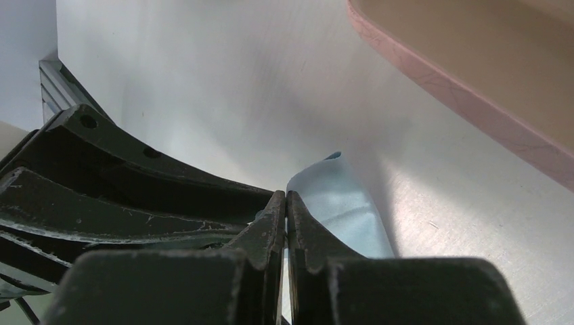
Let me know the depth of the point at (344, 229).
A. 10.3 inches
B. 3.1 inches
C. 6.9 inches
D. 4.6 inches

C

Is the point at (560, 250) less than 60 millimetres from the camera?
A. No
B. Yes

A

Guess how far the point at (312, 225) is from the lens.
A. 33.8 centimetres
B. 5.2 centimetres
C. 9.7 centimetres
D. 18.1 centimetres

C

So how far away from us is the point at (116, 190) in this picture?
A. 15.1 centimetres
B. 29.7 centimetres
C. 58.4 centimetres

A

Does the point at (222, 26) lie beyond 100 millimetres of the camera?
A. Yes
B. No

A

